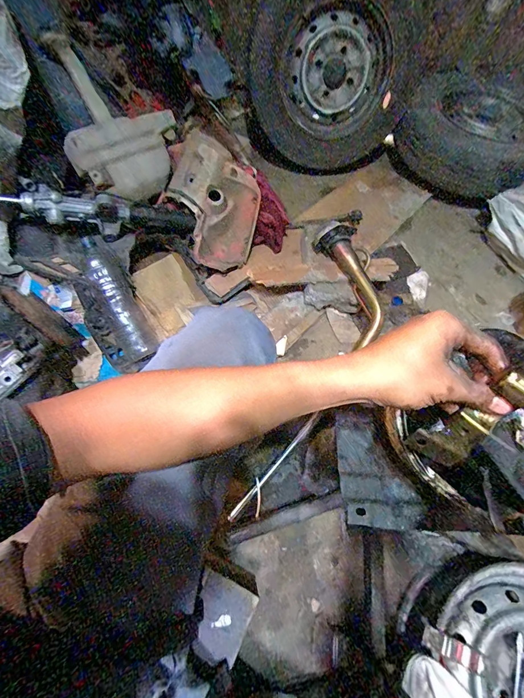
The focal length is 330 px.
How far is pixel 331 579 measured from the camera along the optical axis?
678mm

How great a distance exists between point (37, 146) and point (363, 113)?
1040mm

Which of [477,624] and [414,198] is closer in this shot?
[477,624]

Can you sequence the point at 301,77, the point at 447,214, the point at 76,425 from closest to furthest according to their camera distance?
the point at 76,425 < the point at 301,77 < the point at 447,214

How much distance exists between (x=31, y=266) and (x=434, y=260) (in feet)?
3.92

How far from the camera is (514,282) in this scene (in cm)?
103.6

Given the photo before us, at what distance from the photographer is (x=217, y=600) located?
50.0 cm

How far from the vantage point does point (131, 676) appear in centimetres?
32.8

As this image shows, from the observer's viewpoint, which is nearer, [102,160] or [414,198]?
[102,160]

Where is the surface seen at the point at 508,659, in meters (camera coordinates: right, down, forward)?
(0.408, 0.513, 0.542)

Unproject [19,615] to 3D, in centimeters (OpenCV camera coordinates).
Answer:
(-21.2, 23.3, 28.7)

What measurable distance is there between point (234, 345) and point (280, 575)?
0.60 metres

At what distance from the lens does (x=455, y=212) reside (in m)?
1.21

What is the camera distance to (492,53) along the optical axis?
1.08 metres

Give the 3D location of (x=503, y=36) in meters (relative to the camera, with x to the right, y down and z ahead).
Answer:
(0.771, -0.996, 1.048)

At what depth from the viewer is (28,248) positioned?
2.648 feet

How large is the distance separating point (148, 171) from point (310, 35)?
2.159 feet

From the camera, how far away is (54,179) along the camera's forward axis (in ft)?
2.99

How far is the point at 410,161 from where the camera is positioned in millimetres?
1255

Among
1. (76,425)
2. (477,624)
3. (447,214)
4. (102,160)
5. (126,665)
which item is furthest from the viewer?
(447,214)

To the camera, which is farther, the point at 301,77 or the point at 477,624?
the point at 301,77

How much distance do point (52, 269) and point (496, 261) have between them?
4.423ft

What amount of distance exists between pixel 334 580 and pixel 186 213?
968 mm
